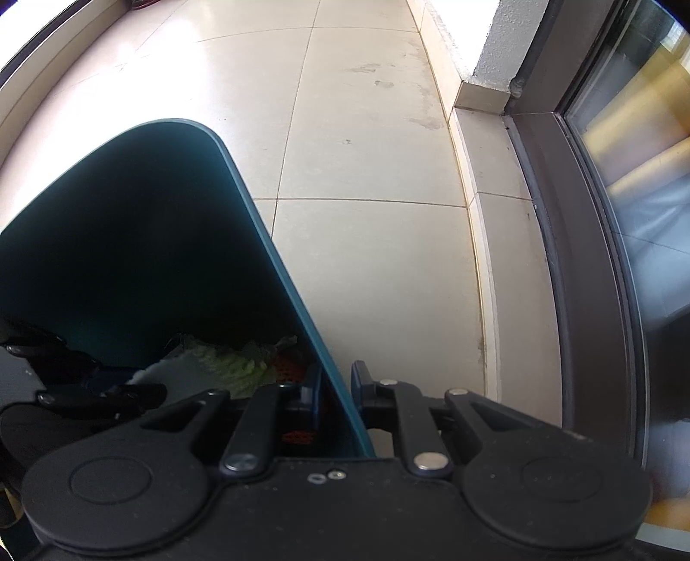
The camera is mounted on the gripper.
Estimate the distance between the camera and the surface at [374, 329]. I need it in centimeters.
38.7
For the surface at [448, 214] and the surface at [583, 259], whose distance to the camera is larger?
surface at [448, 214]
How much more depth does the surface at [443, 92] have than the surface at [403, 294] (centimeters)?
11.0
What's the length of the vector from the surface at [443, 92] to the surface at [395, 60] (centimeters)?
16.3
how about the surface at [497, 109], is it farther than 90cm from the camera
No
